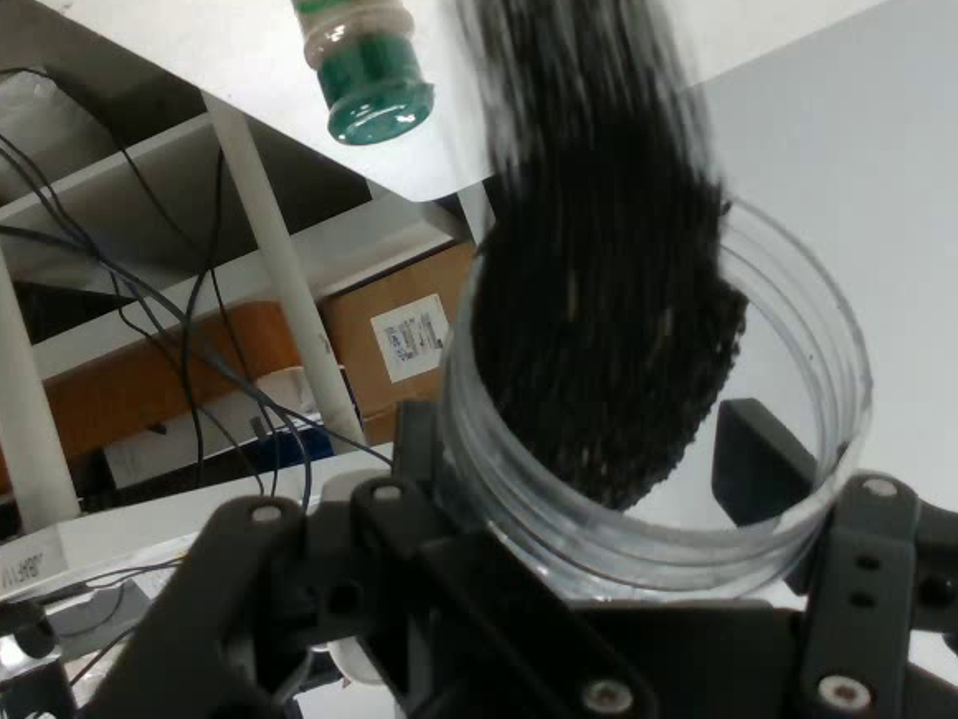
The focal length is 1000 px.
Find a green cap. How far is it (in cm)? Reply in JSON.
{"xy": [374, 88], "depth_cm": 31.8}
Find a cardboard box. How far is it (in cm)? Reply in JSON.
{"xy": [397, 331], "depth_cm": 133.0}
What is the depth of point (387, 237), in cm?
119.4
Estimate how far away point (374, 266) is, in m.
1.291
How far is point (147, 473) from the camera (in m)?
1.244
